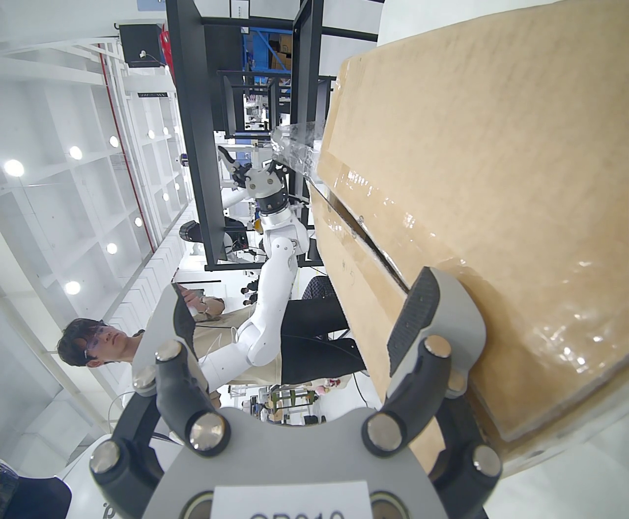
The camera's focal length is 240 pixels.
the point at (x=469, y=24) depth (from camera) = 9 cm
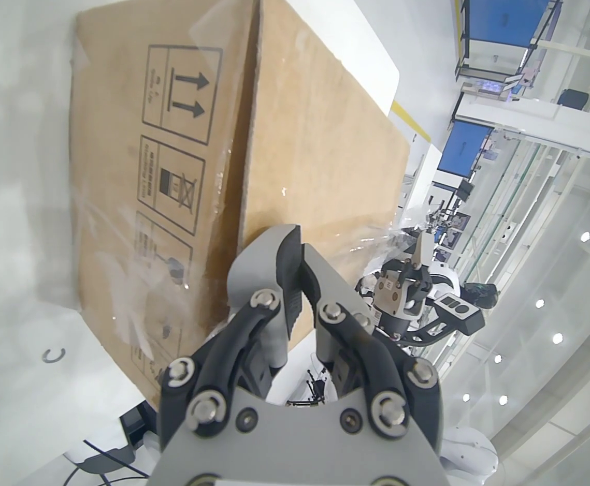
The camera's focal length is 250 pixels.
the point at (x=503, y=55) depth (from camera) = 356 cm
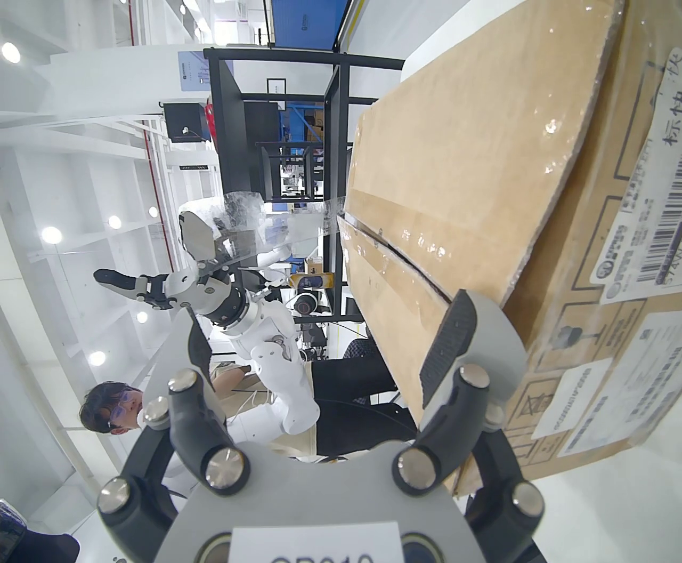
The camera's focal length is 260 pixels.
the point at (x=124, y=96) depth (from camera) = 311 cm
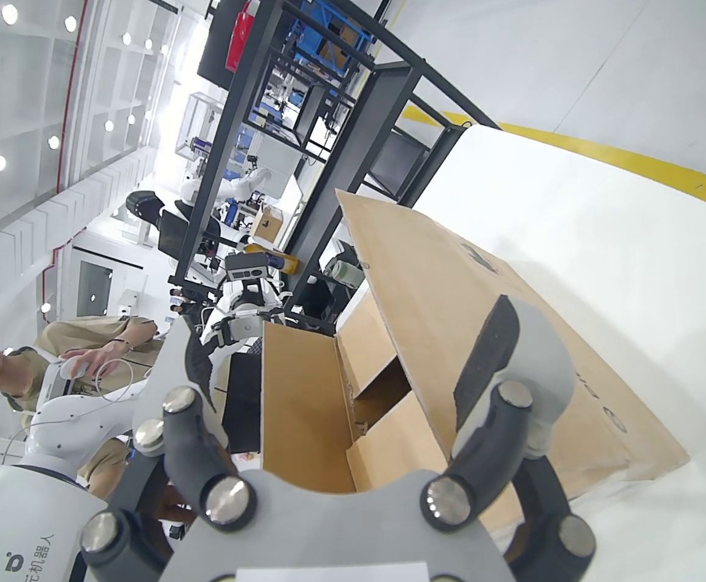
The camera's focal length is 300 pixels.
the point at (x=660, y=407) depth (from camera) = 25 cm
